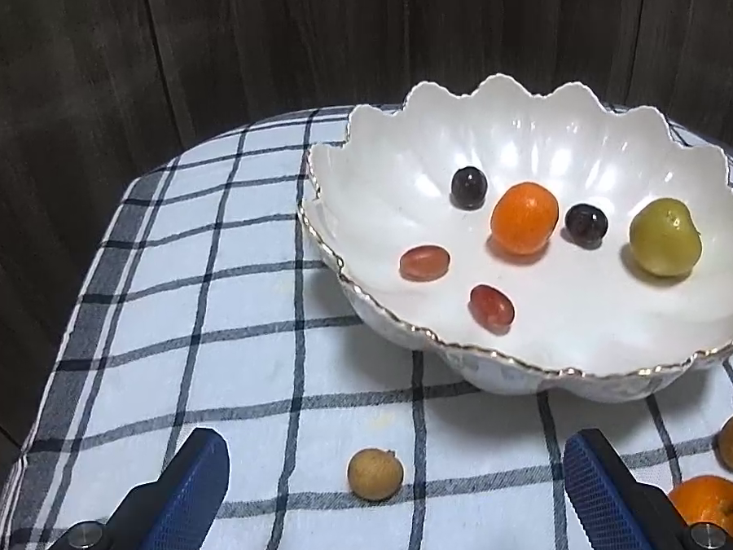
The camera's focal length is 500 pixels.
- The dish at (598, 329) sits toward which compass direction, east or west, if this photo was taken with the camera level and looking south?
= west
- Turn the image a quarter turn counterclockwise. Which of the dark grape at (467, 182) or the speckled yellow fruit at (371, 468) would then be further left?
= the dark grape
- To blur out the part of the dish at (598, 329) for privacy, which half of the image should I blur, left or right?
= right
